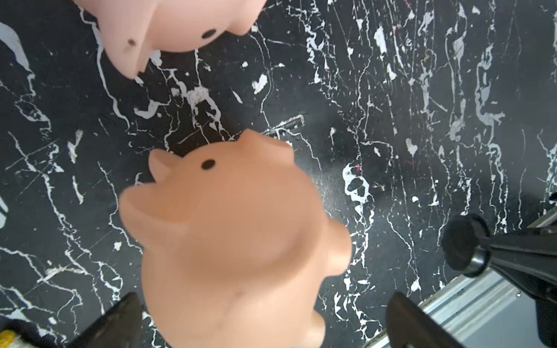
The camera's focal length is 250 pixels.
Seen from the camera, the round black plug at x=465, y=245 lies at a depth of 15.1 centimetres.
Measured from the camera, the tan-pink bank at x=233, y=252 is 10.4 centimetres away.
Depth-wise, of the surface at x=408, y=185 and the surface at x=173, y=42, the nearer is the surface at x=173, y=42.
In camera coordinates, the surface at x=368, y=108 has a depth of 22.6 centimetres.
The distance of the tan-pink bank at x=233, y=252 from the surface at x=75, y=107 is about 13.6 centimetres.
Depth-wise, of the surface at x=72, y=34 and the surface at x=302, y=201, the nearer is the surface at x=302, y=201.
